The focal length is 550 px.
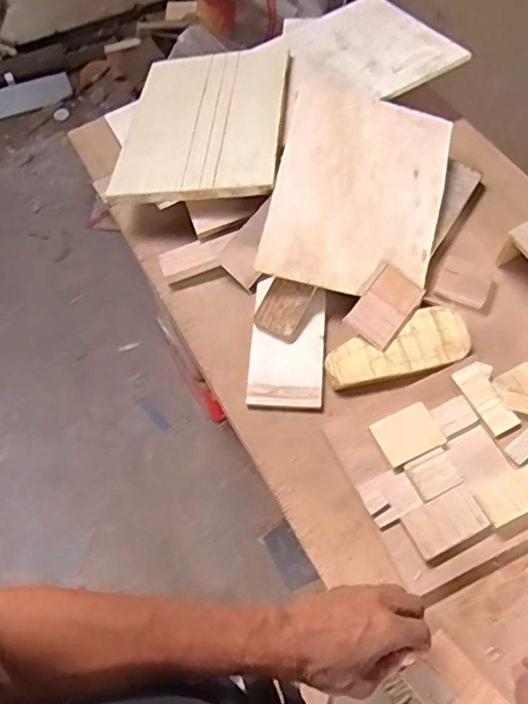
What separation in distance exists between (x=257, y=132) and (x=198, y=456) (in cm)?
91.4

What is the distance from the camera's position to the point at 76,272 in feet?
5.57

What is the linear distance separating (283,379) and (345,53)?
53.0 cm

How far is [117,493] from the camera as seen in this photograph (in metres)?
1.42

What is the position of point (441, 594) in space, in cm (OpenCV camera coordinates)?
(17.6, 24.0, 53.9)

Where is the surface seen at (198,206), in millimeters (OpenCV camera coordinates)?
(-88, -193, 724)

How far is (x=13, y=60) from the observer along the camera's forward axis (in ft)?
6.59

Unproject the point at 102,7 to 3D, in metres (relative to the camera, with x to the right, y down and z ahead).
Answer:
(-0.609, -1.296, 2.053)

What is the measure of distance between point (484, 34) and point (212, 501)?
1173 mm

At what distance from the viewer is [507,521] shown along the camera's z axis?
0.55 metres

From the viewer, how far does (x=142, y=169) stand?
741 mm

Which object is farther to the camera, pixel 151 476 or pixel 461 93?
pixel 151 476

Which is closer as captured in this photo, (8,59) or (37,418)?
(37,418)

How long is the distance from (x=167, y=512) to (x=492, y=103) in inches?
46.04

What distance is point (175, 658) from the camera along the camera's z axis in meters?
0.38

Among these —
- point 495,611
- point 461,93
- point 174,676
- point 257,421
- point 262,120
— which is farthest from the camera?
point 461,93

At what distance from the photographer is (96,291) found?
5.472 feet

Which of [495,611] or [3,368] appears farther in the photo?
[3,368]

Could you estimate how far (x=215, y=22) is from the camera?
1.39 m

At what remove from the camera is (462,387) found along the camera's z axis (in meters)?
0.60

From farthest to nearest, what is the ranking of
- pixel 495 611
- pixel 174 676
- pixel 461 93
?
pixel 461 93, pixel 495 611, pixel 174 676

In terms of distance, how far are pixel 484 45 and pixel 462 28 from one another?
0.07 meters

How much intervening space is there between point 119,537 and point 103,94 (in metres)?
1.59
